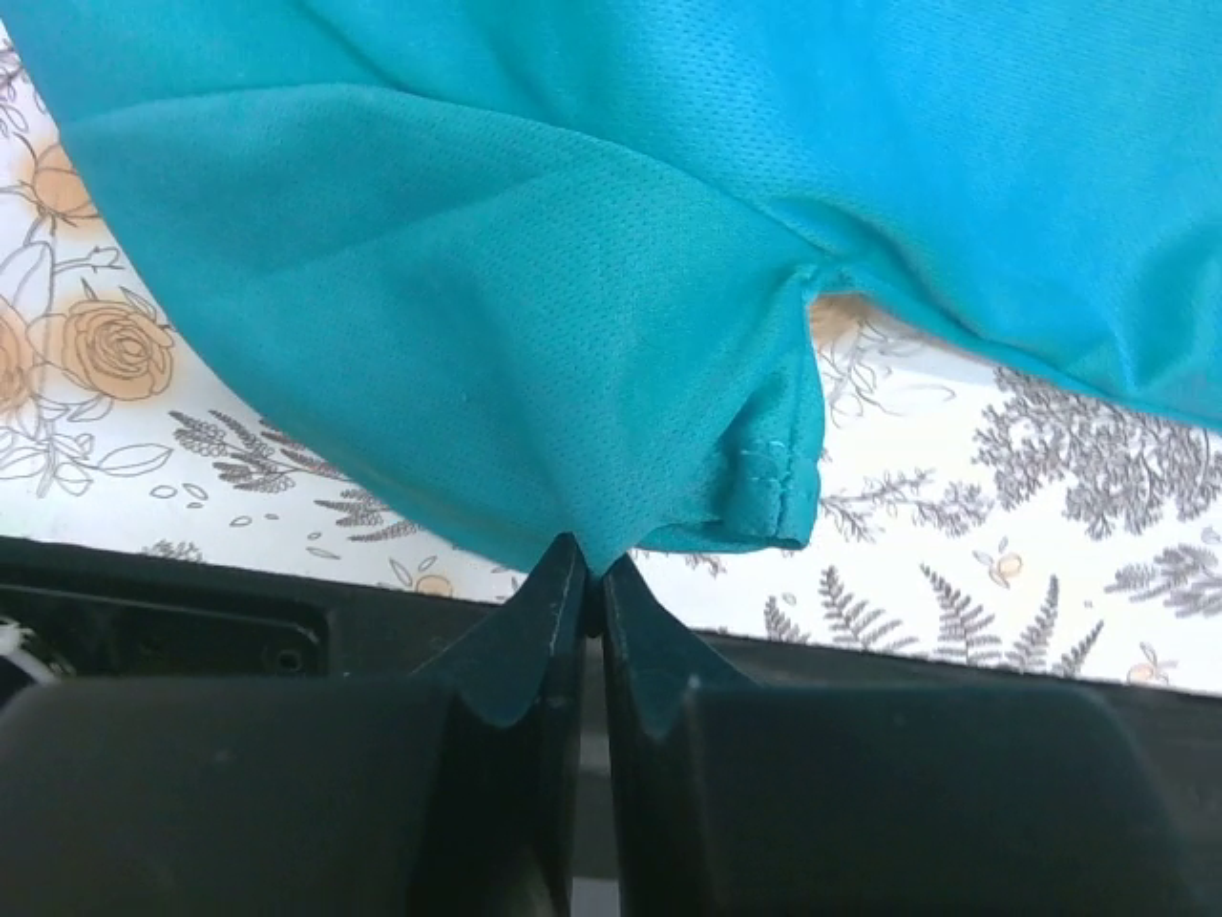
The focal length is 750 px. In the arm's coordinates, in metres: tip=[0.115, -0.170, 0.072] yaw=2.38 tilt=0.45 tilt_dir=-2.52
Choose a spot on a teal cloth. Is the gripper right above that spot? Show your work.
Teal cloth: pixel (503, 247)
Going straight down, the gripper lands at: (572, 442)
Offset right in the picture ≈ -0.014 m
Offset up in the picture ≈ 0.058 m
Picture right, in the arm's axes = (cos(yaw), sin(yaw)) = (cos(2.38), sin(2.38)) = (-0.724, 0.690)
Picture up, in the arm's axes = (-sin(yaw), cos(yaw)) = (-0.690, -0.724)
Move = offset right · picture right + offset up · picture up = -0.014 · (-0.724, 0.690) + 0.058 · (-0.690, -0.724) = (-0.030, -0.052) m
New position = tip + move = (0.115, -0.170) + (-0.030, -0.052) = (0.085, -0.222) m
Length of the move = √((-0.030)² + (-0.052)²) = 0.060 m
Lined up (within 0.02 m)? 0.060 ≥ 0.02, so no
